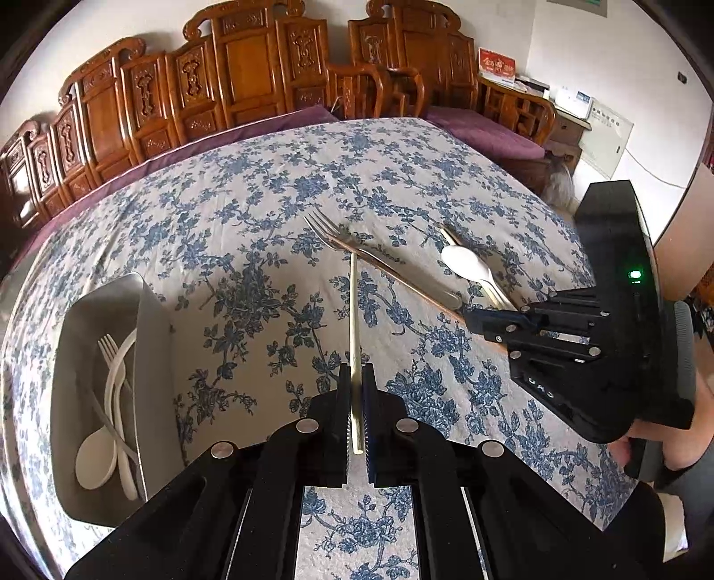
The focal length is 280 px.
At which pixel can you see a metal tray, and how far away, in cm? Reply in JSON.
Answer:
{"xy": [152, 357], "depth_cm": 16.3}

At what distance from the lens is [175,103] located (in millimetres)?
716

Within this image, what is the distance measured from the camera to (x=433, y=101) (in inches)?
41.80

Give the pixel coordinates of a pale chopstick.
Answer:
(354, 312)

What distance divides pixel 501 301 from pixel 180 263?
1.103 ft

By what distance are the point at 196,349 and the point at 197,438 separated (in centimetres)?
7.7

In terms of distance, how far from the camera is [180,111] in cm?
75.1

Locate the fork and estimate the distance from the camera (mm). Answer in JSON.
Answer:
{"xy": [364, 254], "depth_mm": 267}

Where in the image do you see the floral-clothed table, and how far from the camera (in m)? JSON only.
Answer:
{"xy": [250, 214], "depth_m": 0.311}

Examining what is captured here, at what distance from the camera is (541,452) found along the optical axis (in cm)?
15.3

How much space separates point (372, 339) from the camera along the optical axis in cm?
21.4

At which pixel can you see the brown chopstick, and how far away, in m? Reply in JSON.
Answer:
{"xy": [403, 280], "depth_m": 0.246}

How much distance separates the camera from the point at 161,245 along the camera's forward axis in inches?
11.20

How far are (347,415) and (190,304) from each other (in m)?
0.219

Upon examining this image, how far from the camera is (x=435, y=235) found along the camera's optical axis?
11.39 inches

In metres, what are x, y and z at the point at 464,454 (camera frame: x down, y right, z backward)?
(0.045, 0.033, -0.069)

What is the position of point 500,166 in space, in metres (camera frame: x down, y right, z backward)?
(-0.493, 0.517, -0.796)

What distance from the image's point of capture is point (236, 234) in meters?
0.290

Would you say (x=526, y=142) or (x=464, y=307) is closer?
(x=464, y=307)

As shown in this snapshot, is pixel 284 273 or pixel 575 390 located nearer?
pixel 575 390

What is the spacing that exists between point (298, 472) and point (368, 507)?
12.3cm

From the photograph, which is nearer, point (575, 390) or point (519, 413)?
point (575, 390)
